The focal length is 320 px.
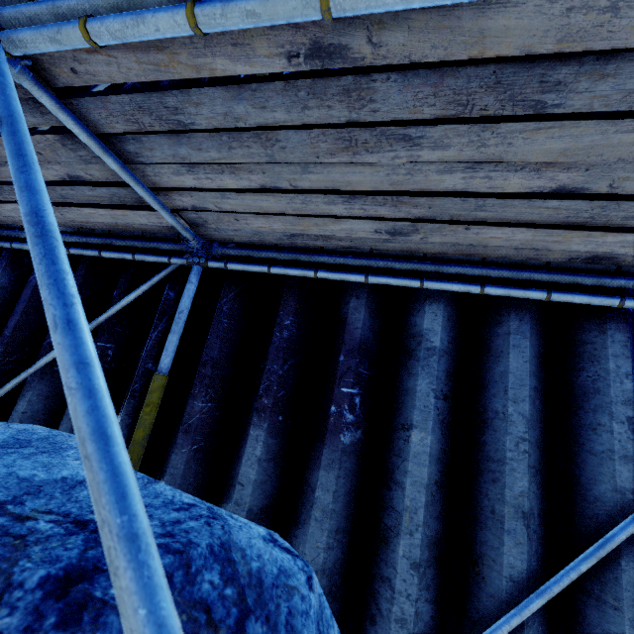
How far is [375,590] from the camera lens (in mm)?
1734

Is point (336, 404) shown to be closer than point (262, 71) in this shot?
No

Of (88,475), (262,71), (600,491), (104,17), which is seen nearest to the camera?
(88,475)

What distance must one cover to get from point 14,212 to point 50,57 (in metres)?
2.02

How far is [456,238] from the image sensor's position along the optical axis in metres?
1.73

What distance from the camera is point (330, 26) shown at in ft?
2.97

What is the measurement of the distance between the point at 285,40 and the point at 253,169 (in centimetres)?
64

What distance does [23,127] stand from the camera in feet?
2.40

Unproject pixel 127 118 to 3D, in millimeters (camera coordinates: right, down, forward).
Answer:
(-833, -873, 1393)

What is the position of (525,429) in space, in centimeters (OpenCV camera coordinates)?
(116, 62, 176)

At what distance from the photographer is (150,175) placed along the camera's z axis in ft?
5.77

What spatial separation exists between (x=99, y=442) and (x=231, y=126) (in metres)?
1.32

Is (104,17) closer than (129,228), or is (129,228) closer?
(104,17)

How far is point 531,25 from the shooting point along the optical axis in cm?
81

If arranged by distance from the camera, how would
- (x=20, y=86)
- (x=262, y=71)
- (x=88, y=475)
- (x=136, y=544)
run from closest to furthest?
(x=136, y=544), (x=88, y=475), (x=262, y=71), (x=20, y=86)

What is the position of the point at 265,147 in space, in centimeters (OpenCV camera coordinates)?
(-22, -75, 140)

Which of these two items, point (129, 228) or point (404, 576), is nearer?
point (404, 576)

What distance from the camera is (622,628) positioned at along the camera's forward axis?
4.73 feet

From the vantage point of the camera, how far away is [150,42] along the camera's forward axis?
105 cm

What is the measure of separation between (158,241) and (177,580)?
2.56 meters

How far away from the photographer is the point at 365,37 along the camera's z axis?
913mm

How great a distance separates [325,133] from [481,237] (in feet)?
3.22

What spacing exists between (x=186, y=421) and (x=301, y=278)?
1283 millimetres
